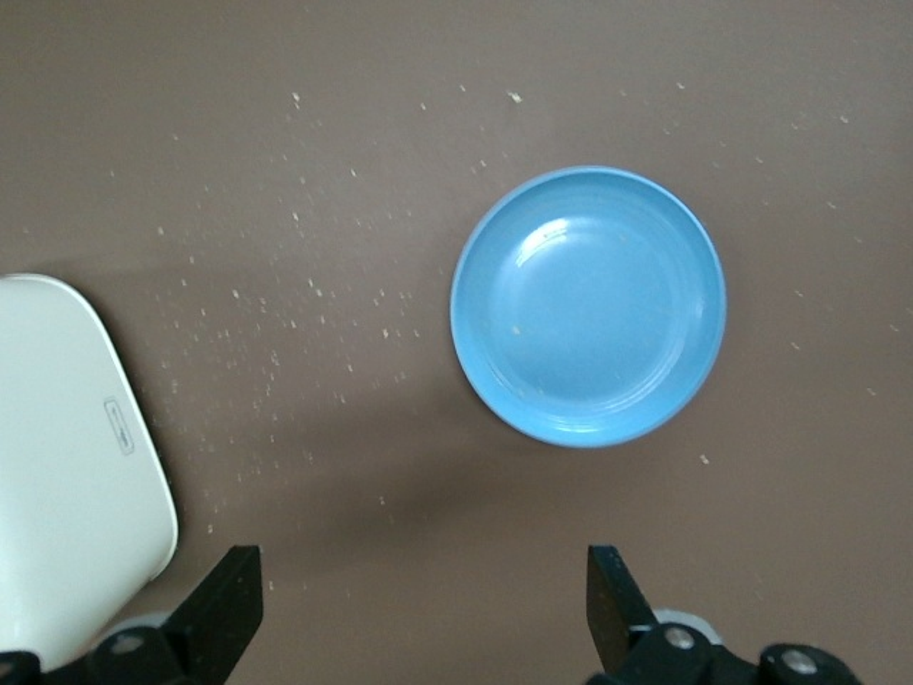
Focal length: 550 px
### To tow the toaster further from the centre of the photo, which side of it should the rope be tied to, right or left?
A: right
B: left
B

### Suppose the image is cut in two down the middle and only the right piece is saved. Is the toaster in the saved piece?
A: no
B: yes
A

